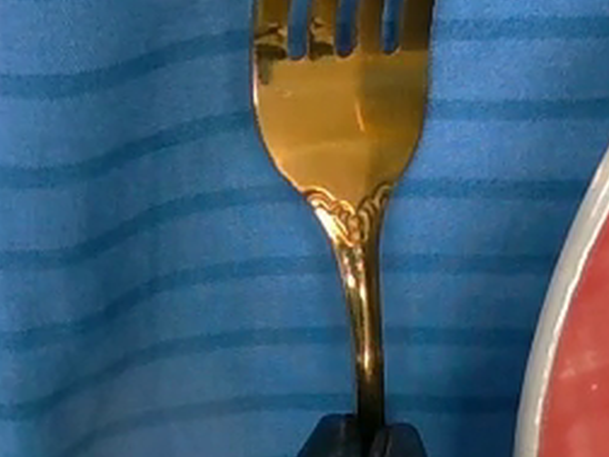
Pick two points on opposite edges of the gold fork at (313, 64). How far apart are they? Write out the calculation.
True size ~ 2.4 cm
Opposite edges: (251, 55), (426, 83)
Apparent size = sqrt((426 - 251)**2 + (83 - 55)**2) = 177 px
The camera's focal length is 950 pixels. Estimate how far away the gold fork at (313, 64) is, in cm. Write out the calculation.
Distance = focal length * true size / apparent size = 950 * 2.4 / 177 = 12.9 cm
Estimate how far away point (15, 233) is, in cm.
12.9
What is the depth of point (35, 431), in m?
0.141
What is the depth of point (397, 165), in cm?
13.1
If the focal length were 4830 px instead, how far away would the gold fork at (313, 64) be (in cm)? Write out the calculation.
Distance = focal length * true size / apparent size = 4830 * 2.4 / 177 = 65.5 cm
